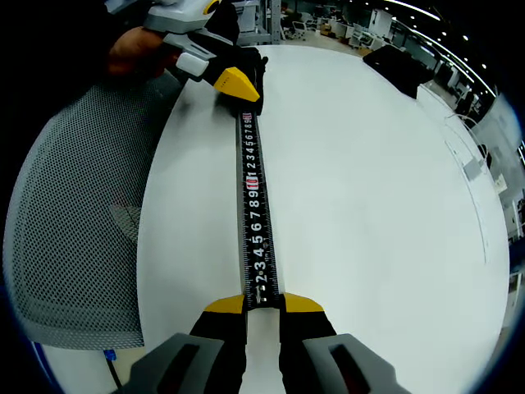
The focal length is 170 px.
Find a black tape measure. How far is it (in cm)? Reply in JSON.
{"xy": [261, 286], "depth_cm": 11.0}
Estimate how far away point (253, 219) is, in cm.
13.3
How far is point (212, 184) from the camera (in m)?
0.16
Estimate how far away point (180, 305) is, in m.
0.12
